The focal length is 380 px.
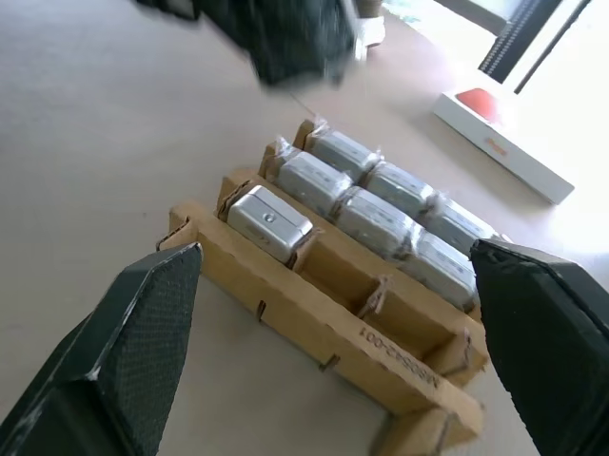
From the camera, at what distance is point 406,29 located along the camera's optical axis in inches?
28.28

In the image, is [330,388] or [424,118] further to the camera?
[424,118]

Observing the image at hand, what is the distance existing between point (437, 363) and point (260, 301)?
10.0 cm

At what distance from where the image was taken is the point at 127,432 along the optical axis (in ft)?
0.201

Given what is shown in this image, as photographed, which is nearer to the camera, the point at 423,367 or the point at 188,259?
the point at 188,259

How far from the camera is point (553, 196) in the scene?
401 millimetres

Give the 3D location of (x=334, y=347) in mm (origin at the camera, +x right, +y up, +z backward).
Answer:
(18, -61, -189)

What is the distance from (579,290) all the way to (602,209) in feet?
1.567

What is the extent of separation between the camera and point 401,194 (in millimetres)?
241

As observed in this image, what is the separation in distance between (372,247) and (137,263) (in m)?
0.159

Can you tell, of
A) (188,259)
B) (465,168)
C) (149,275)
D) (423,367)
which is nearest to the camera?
(149,275)

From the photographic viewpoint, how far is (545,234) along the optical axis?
37.0 centimetres

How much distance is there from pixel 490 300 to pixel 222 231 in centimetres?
14.3

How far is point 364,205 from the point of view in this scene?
0.222m

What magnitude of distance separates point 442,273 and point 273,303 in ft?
0.312

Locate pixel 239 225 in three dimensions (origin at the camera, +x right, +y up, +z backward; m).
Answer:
(-0.032, 0.001, -0.202)

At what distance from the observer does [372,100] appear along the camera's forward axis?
0.460 m

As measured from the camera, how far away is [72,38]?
0.365m

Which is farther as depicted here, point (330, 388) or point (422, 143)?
point (422, 143)

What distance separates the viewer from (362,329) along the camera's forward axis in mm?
188

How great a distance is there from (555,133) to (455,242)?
436 mm

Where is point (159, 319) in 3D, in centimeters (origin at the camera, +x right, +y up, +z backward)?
(-2.8, -1.8, -7.3)

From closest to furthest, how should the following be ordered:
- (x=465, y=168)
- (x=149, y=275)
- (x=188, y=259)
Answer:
(x=149, y=275), (x=188, y=259), (x=465, y=168)
